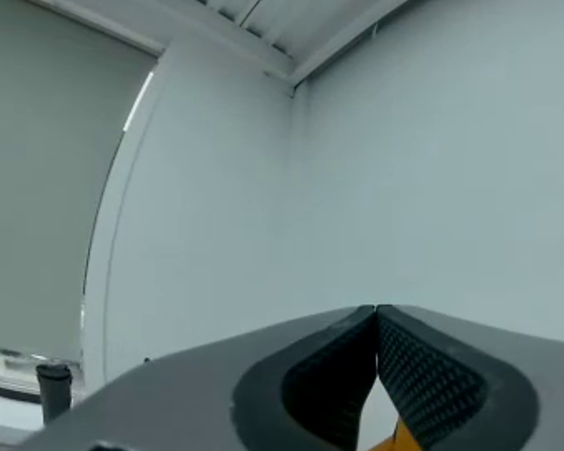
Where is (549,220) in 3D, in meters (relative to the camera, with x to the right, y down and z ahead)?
(0.764, 0.019, 0.459)

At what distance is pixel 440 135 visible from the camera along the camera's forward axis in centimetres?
83.2

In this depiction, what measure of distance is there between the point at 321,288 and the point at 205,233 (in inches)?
26.72

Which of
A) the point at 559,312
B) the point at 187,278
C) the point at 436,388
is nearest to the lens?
the point at 436,388

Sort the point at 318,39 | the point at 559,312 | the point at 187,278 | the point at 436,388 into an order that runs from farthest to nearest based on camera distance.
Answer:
the point at 318,39, the point at 187,278, the point at 559,312, the point at 436,388

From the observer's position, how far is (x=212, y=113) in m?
1.522

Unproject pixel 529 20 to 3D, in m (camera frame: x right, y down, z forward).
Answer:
(0.940, -0.842, 0.463)

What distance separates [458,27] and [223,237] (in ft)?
5.486

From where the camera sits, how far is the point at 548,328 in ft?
1.422

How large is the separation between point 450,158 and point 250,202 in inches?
45.44

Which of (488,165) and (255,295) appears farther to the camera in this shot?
(255,295)

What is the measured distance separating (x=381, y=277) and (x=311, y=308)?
496 mm

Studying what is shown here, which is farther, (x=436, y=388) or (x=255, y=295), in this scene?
(x=255, y=295)

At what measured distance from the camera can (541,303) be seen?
462mm

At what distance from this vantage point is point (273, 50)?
5.701 feet

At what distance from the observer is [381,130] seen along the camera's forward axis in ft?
3.679

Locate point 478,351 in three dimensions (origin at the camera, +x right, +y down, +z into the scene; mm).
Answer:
(51, 39, 53)

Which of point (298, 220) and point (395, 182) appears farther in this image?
point (298, 220)

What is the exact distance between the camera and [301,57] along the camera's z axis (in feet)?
5.730

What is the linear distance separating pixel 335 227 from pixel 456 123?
78.5cm

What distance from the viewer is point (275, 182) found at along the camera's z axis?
169.6cm

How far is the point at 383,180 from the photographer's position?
1.067m

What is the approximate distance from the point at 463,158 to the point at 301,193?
3.376ft
